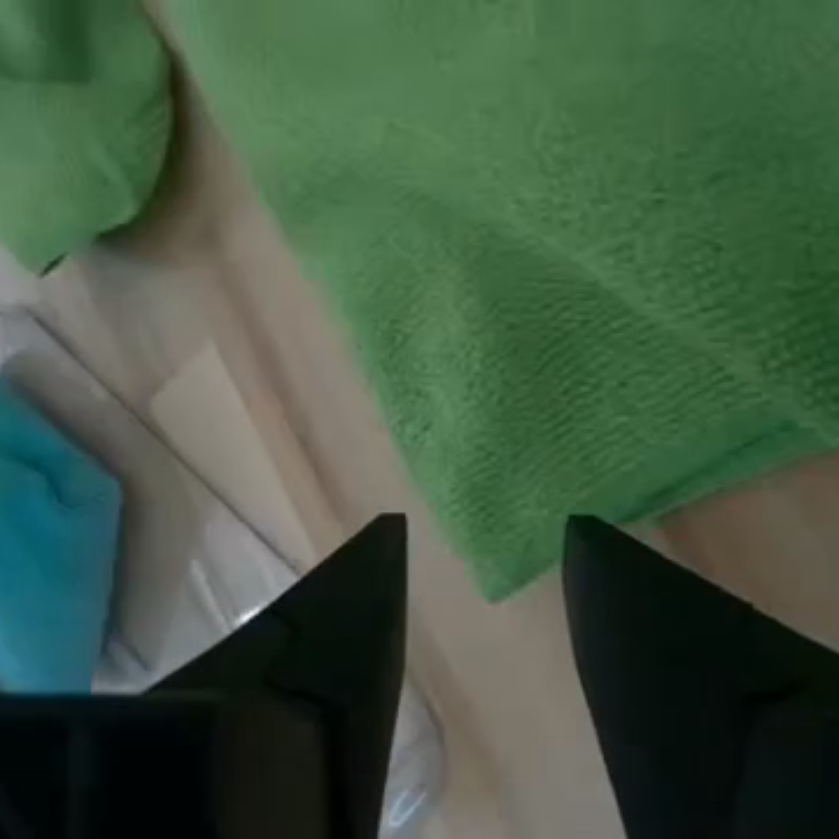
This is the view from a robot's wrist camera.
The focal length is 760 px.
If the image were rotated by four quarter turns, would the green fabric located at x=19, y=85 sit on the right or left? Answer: Left
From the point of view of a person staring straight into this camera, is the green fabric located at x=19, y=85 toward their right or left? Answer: Right
